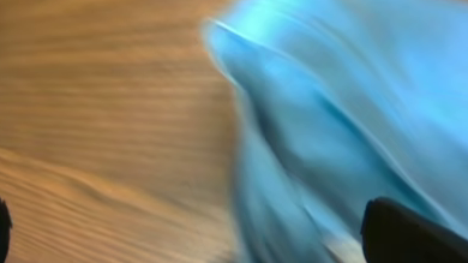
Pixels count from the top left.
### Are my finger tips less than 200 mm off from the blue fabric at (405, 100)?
Yes

